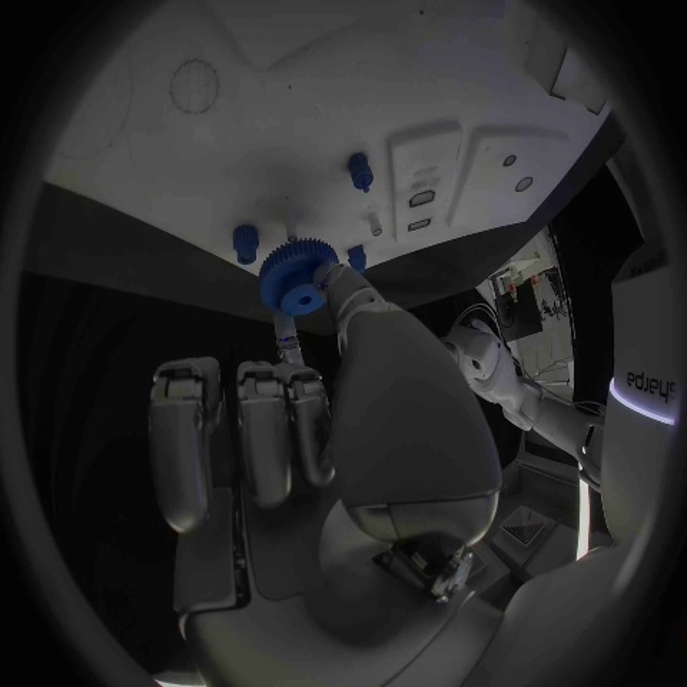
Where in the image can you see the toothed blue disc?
[298, 275]

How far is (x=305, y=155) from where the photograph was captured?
0.315ft

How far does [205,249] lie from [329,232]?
119 mm

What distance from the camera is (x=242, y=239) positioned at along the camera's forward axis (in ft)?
0.431

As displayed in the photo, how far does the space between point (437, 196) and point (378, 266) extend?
0.146 metres

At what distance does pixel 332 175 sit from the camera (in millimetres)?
115

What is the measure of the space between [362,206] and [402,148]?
6.1 cm

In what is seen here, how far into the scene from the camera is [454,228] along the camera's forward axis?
7.89 inches

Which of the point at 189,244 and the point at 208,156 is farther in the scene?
the point at 189,244

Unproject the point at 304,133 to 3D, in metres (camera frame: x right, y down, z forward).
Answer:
(-0.020, -0.094, 0.082)

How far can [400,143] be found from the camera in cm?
9.3

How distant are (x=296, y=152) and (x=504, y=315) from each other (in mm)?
1806

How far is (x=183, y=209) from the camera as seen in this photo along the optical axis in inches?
3.70

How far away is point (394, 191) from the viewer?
0.131 m

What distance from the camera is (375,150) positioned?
0.334 ft

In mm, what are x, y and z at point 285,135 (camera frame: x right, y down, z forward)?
(-30, -92, 80)

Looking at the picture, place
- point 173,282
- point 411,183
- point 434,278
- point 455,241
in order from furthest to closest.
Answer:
point 434,278
point 455,241
point 173,282
point 411,183

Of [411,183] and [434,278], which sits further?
[434,278]
